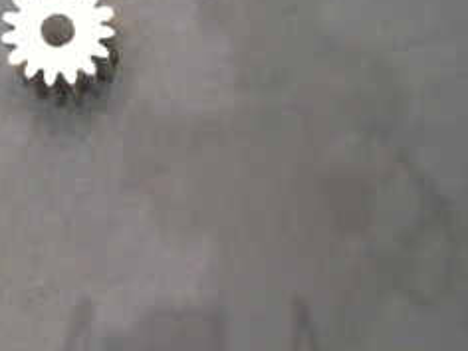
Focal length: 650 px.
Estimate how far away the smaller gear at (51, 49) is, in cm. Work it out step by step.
Real span ~ 4.6 cm
Endpoints: (22, 75), (100, 7)
Span in pixels = sqrt((100 - 22)**2 + (75 - 7)**2) = 103 px
Depth = focal length * real span / span in pixels = 650 * 4.6 / 103 = 29.0 cm
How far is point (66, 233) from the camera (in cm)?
31.2
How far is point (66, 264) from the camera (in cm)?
31.1
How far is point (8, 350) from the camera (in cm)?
30.9
